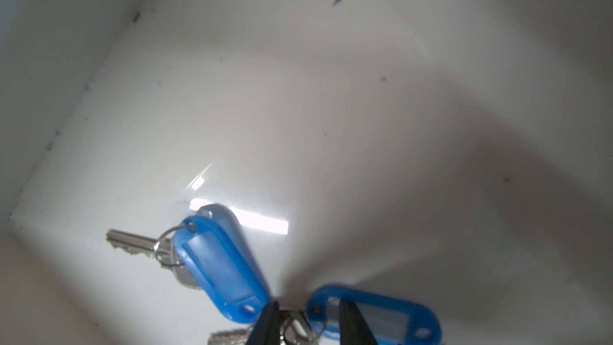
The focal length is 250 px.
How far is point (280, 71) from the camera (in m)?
0.08
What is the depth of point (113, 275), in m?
0.12
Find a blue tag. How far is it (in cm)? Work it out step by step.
Position in the image: (405, 326)
Edges: (307, 304), (441, 337)
Apparent size = √((441 − 307)² + (337 − 304)²) = 138 px
True size ≈ 4.9 cm
Depth = focal length × true size / apparent size = 250 × 4.9 / 138 = 8.9 cm
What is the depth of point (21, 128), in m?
0.09
